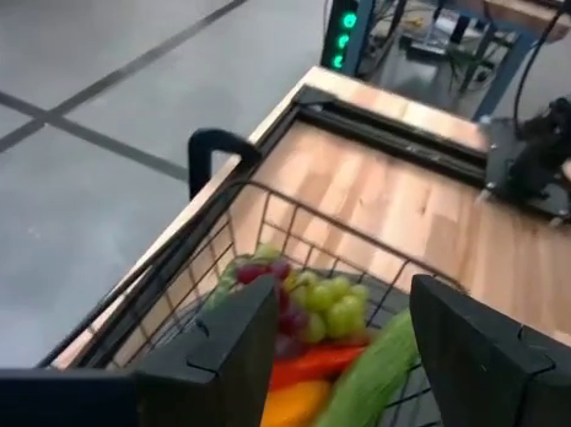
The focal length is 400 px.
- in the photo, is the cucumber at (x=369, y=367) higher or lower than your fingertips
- The cucumber at (x=369, y=367) is lower in the photo.
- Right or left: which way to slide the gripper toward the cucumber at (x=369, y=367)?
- My answer: right.
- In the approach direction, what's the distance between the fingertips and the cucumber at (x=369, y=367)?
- Approx. 13 centimeters.
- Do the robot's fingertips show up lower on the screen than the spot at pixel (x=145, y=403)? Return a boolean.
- False.
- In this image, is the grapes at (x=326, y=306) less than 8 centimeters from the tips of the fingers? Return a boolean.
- False
